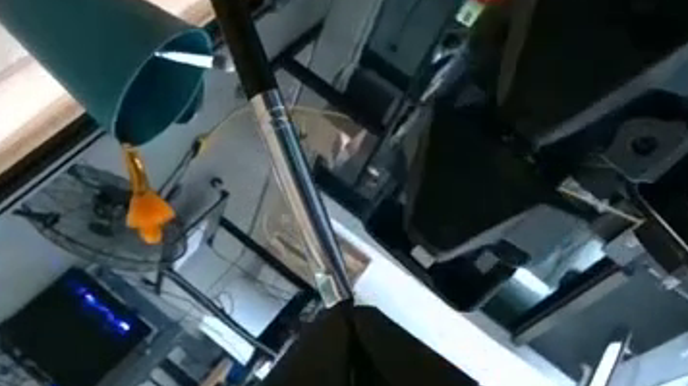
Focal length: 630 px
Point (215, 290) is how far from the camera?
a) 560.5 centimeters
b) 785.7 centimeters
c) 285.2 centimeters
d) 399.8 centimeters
d) 399.8 centimeters
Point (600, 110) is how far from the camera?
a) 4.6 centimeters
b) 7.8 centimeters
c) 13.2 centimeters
c) 13.2 centimeters
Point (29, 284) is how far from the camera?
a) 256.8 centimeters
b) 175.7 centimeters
a) 256.8 centimeters
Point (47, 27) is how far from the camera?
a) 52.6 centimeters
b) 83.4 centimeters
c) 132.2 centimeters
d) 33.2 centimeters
d) 33.2 centimeters
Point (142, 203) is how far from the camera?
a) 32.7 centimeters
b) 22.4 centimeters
a) 32.7 centimeters
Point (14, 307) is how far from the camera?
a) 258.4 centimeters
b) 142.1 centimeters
a) 258.4 centimeters
